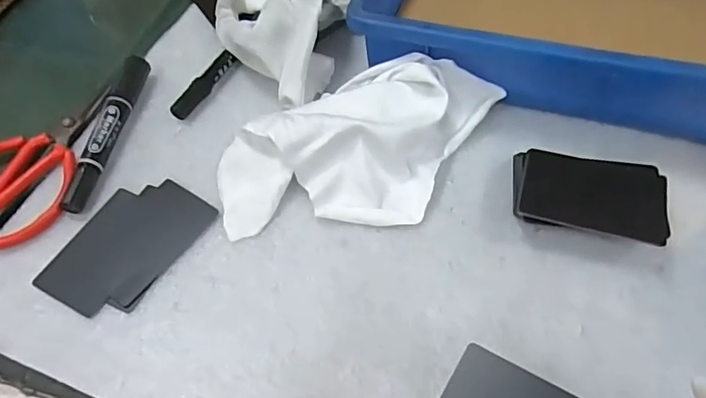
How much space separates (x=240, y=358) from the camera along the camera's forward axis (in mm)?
306

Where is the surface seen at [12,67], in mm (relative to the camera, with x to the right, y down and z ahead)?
(-296, -115, 457)

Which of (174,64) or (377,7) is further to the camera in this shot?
(174,64)

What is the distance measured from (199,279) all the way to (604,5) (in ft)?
1.263

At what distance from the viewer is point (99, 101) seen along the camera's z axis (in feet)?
1.348

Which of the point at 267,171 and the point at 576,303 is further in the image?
the point at 267,171

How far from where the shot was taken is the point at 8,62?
18.08 inches

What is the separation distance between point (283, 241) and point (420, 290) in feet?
0.315

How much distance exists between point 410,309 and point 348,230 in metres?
0.068

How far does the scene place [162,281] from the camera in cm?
33.6

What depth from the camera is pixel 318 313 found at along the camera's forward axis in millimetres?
320

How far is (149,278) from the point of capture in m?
0.337

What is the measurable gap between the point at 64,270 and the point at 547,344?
1.003 feet

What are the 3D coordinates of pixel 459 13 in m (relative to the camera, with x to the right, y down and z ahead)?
(0.086, -0.150, 0.427)

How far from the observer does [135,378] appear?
0.998 feet

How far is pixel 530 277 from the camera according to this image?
0.324m

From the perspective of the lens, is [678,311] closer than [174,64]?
Yes

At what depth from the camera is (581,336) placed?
1.000 feet

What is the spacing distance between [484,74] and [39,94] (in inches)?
14.70

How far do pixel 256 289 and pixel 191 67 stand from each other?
0.724 feet

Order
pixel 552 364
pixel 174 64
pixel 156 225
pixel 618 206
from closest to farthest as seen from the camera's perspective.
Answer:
1. pixel 552 364
2. pixel 618 206
3. pixel 156 225
4. pixel 174 64

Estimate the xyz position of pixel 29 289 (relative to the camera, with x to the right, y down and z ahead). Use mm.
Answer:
(-209, 58, 339)

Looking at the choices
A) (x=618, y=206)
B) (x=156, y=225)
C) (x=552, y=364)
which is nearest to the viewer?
(x=552, y=364)
